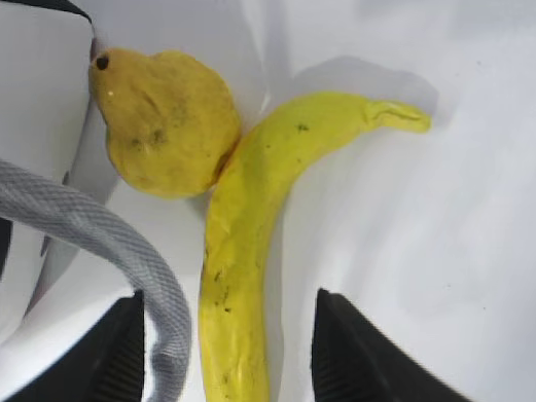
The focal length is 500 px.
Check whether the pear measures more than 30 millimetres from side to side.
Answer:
Yes
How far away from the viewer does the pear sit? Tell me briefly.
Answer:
Measured from the camera, the pear is 229 millimetres away.
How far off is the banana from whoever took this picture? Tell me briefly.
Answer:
The z-distance from the camera to the banana is 241 millimetres.
